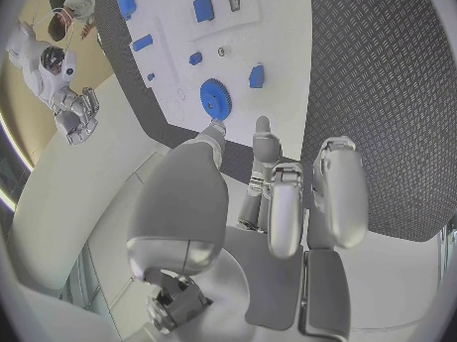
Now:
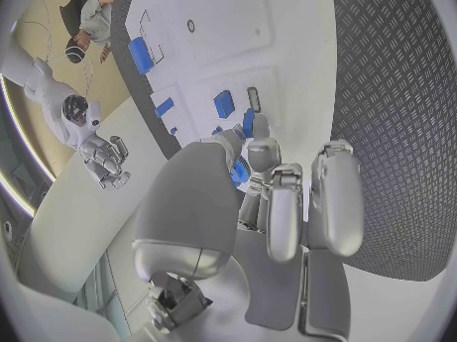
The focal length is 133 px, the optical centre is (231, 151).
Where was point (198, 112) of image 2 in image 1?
[177, 40]
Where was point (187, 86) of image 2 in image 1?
[168, 13]
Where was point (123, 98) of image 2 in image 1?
[103, 79]
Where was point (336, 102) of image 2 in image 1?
out of view
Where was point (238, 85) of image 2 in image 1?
out of view
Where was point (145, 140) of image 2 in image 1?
[125, 122]
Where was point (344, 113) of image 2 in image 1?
out of view
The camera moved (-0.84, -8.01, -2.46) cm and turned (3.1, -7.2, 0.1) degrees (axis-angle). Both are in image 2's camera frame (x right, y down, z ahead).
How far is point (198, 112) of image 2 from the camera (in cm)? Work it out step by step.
Match in image 1: (177, 40)
Lens distortion: too large to triangulate
Depth by eye: about 21.8 cm
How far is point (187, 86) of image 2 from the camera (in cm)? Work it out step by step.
Match in image 1: (168, 13)
Lens distortion: too large to triangulate
Depth by eye: about 19.6 cm
